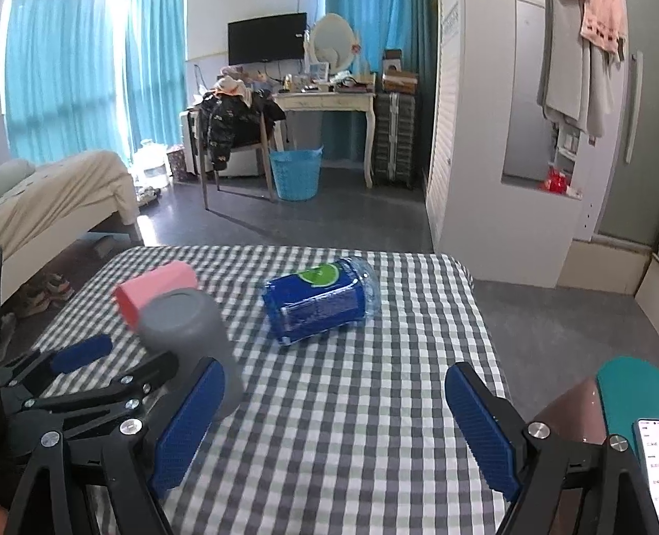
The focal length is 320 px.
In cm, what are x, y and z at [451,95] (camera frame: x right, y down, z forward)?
(50.1, -72.3, 111.6)

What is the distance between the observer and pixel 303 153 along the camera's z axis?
2044 mm

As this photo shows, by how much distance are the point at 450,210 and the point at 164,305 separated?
3.729ft

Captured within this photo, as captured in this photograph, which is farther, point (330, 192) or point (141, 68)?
point (141, 68)

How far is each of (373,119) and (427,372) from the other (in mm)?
2114

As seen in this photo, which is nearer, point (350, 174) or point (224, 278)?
point (224, 278)

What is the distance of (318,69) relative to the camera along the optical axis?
2216 mm

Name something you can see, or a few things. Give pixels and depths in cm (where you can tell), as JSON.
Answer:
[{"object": "blue plastic-wrapped pack", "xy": [321, 299], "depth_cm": 29.6}, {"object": "bed", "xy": [27, 209]}, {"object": "blue basket", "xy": [295, 173], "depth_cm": 198.1}, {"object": "tablecloth", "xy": [362, 446], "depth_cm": 22.4}]

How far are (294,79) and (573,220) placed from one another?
2193 mm

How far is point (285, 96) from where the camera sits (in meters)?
2.066

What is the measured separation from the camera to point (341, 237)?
165.6 centimetres

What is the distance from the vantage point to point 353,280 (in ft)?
1.019

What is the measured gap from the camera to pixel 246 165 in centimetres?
251.8

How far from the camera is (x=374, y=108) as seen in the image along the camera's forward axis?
203.8 centimetres

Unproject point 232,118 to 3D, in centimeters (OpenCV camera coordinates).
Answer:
(-54.6, -83.4, 158.5)

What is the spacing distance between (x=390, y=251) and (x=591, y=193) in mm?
1015

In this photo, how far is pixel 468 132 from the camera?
0.979 metres

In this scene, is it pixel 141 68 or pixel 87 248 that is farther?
pixel 141 68
